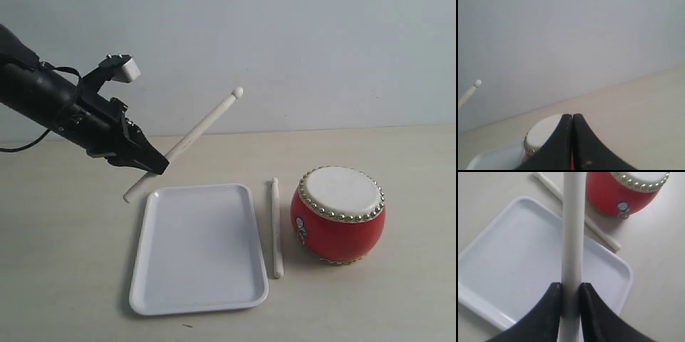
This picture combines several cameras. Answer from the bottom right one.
1. Tell me the distance from the camera to the spot at (646,305). [mm]
322
2. How far off is the tray @ (501,264) from whoever took this picture, in mm?
275
3. Which is at a greater distance from the camera, the spot at (561,317) or the spot at (531,209)?
spot at (531,209)
4. Between the tray @ (501,264) and the spot at (547,208), how far is it, in mm?
132
5. Could you work out the distance between the spot at (561,317) and the spot at (554,189), in mm?
276
6. How far is it from the spot at (622,313) over to the spot at (646,305), in mm?
52
